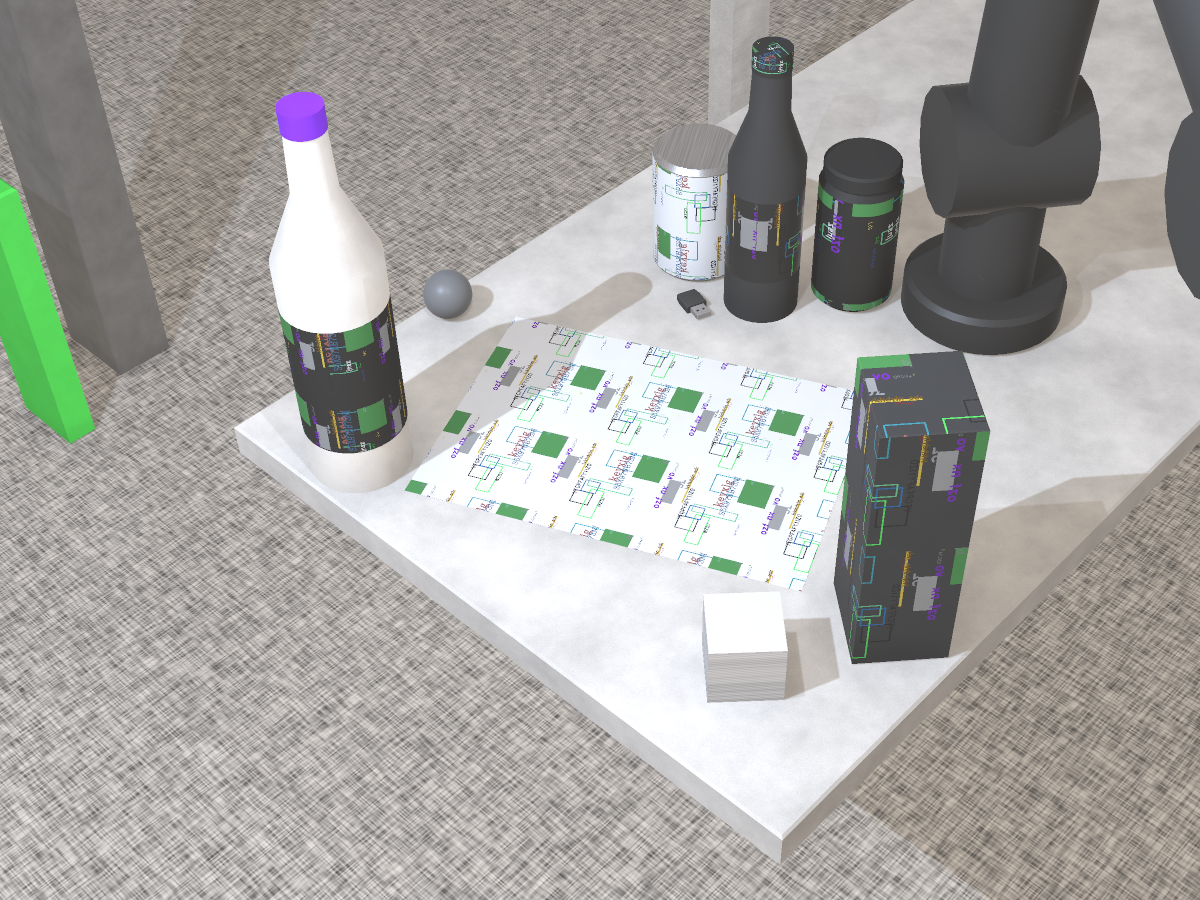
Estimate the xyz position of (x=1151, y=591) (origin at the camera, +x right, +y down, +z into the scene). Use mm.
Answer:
(725, 186, 2166)

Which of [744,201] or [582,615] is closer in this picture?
[582,615]

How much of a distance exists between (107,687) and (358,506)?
3.455 feet

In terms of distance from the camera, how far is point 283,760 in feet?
6.590

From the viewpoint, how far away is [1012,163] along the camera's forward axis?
117.8 cm

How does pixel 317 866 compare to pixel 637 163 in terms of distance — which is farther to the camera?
pixel 637 163

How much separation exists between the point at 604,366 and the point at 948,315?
26.9 cm

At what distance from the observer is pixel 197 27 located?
3308 millimetres

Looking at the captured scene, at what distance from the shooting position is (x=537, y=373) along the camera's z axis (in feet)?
4.212

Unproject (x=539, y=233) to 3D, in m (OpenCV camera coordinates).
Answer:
(-0.102, -0.365, 2.774)

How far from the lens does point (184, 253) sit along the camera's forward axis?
9.059 ft

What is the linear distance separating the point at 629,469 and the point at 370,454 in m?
0.188

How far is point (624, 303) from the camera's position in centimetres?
134.4

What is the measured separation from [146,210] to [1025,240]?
1972mm

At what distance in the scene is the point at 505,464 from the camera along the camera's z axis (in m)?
1.211

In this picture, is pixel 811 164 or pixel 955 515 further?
pixel 811 164

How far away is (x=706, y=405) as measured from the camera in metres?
1.252
